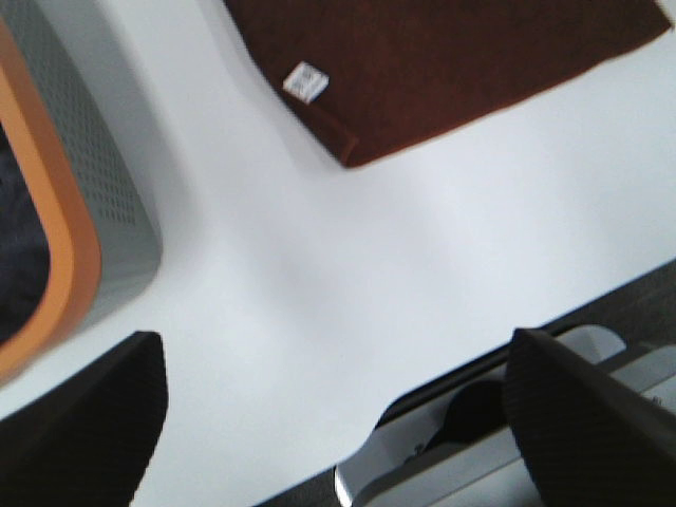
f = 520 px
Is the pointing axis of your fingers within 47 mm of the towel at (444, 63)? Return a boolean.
false

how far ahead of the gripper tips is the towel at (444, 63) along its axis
349 mm

